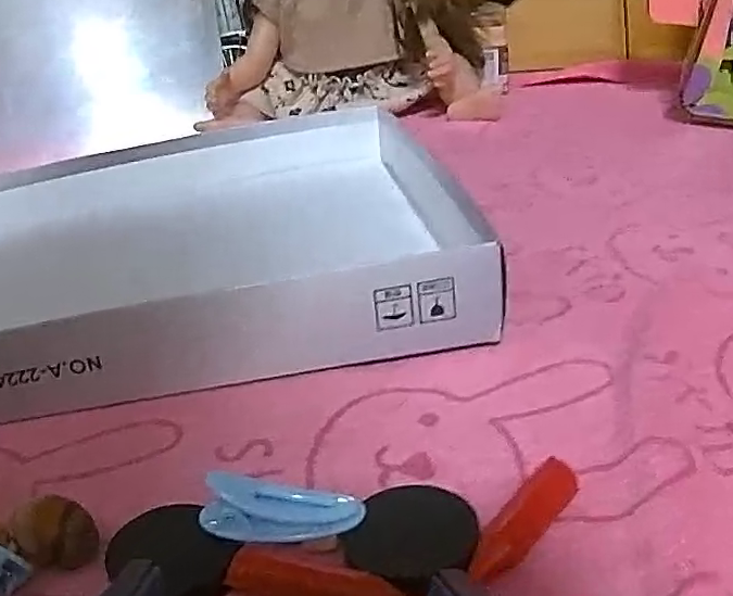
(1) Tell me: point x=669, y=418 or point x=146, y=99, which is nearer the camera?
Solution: point x=669, y=418
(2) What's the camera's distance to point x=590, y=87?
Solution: 63.2 centimeters
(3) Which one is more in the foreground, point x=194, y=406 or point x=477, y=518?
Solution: point x=477, y=518
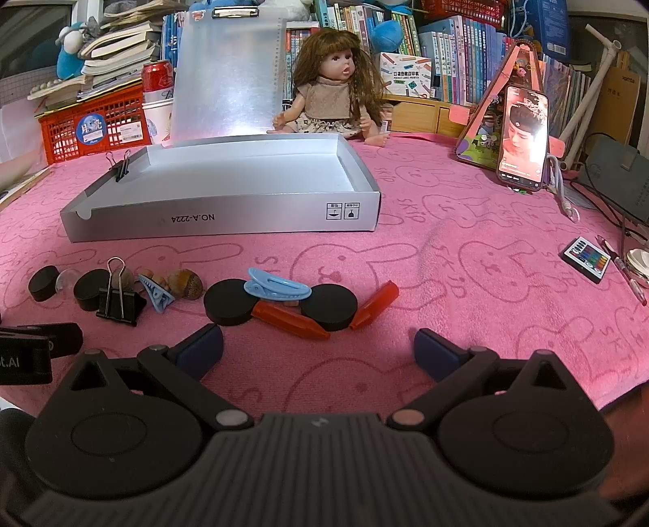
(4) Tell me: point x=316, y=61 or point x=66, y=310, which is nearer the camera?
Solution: point x=66, y=310
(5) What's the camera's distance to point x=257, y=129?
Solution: 52.8 centimeters
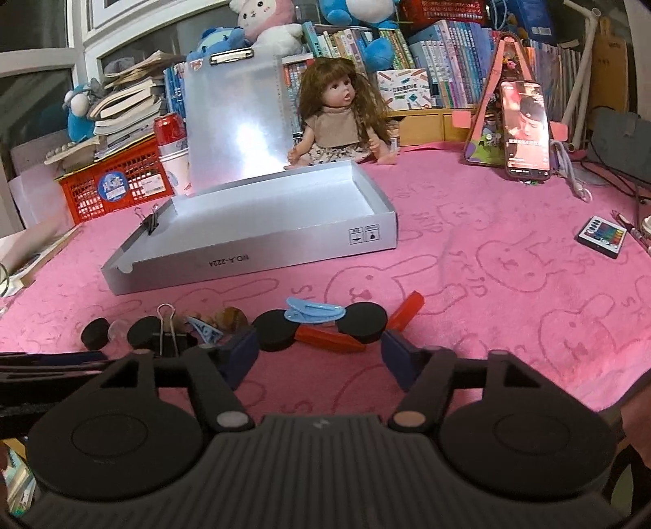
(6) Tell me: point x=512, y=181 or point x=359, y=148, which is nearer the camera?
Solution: point x=512, y=181
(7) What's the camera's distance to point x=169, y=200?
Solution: 43.7 centimeters
